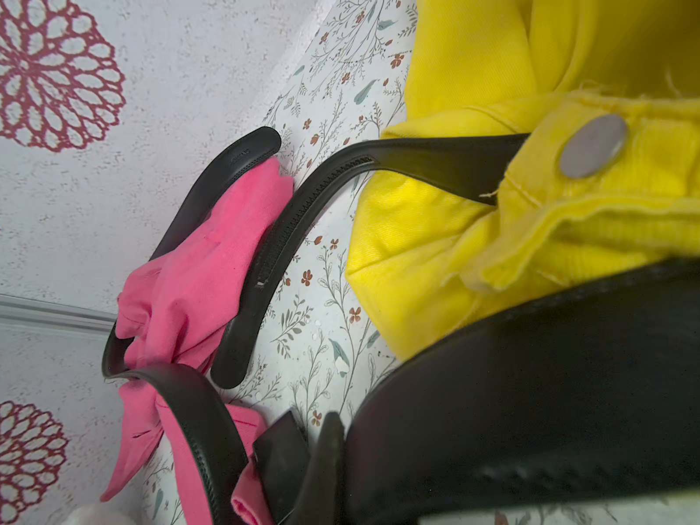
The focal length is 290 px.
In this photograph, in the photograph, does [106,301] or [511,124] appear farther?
[106,301]

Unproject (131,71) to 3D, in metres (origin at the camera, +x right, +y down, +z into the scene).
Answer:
(-0.315, -0.259, 0.425)

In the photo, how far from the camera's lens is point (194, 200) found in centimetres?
37.7

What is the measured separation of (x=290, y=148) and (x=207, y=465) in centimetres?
34.6

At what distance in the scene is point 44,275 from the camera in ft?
1.755

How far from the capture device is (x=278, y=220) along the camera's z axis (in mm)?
316

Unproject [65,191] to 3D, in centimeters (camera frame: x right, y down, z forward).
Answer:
(-45.4, -10.7, 47.5)

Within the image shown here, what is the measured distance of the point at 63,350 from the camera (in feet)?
1.812

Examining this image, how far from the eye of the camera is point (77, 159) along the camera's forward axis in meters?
0.459

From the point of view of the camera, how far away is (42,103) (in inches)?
16.03

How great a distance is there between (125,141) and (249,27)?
0.257m

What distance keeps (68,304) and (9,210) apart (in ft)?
0.653

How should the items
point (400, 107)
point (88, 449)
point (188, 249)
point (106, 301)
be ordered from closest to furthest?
point (400, 107) → point (188, 249) → point (88, 449) → point (106, 301)

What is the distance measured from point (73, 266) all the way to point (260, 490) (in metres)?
0.577

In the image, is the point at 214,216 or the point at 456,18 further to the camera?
the point at 214,216

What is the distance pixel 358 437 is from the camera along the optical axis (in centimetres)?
7.1

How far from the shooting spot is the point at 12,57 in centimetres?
37.2
